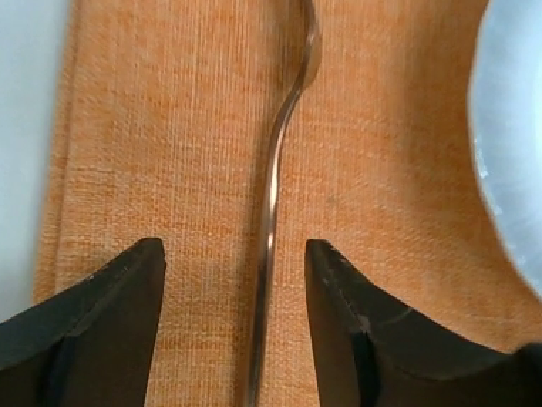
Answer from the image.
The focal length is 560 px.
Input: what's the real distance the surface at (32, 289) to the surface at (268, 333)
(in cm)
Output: My estimate is 8.1 cm.
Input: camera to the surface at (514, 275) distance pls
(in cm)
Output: Close to 21.4 cm.
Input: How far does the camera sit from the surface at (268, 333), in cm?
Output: 19.4 cm or so.
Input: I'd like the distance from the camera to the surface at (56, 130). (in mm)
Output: About 190 mm from the camera.
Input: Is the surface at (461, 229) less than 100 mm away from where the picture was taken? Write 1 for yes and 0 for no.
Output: 0
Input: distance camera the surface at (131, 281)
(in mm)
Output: 112 mm.
